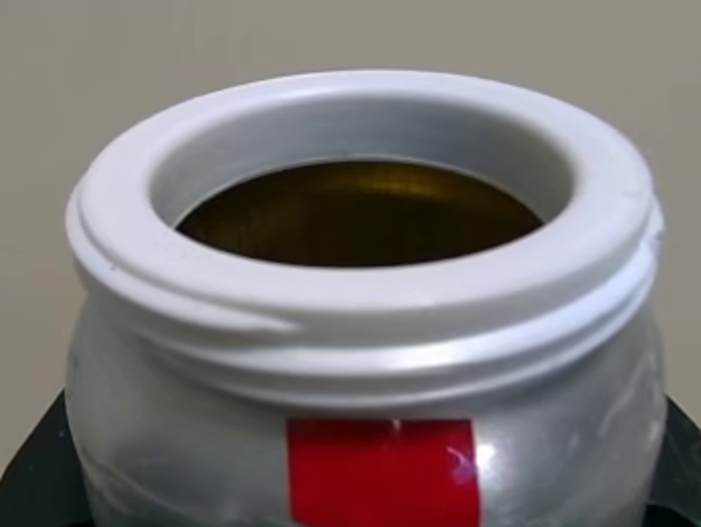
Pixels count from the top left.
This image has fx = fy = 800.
Q1. Checking: how far is point column 362, row 45 from the bottle near column 362, row 410?
A1. 0.257 m

Q2. hey which is further back, point column 362, row 45 or the bottle near column 362, row 410
A2. Point column 362, row 45

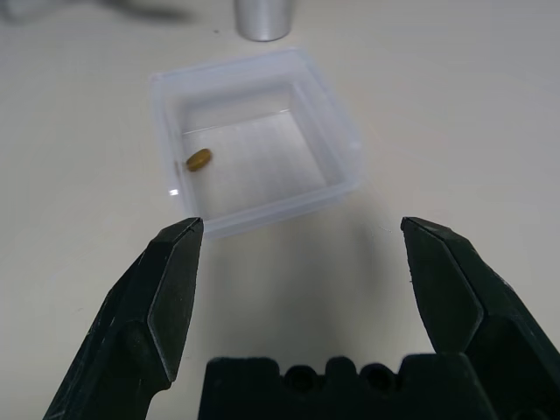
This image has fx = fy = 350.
Q3. Checking: how far is point column 416, row 22 from the pill near column 199, row 159?
A3. 0.259 m

Q4. hey which is further back, point column 52, row 26 or the pill near column 199, row 159
A4. Point column 52, row 26

